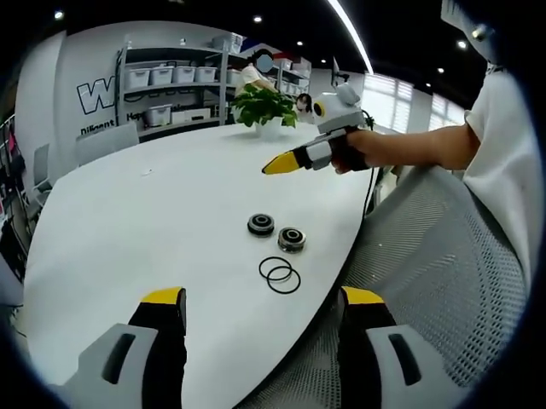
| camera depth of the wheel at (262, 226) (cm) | 28.6 |
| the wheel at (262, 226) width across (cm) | 4.2 |
